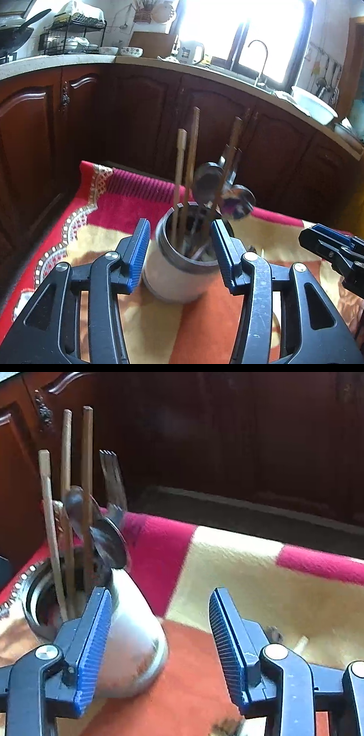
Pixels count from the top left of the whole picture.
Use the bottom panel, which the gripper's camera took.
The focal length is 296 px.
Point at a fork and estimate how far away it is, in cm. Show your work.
Pixel: (113, 479)
Edge pixels: (109, 451), (120, 528)
Size in pixels = √((120 - 109)² + (528 - 451)²) = 78 px
True size ≈ 5.9 cm
Distance = focal length × true size / size in pixels = 296 × 5.9 / 78 = 22.4 cm
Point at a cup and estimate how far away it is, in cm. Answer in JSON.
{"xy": [125, 641], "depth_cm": 21.2}
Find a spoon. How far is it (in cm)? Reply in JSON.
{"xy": [105, 537], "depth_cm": 19.8}
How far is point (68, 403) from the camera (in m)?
0.875
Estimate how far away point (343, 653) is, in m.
0.217
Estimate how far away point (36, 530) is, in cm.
88.8
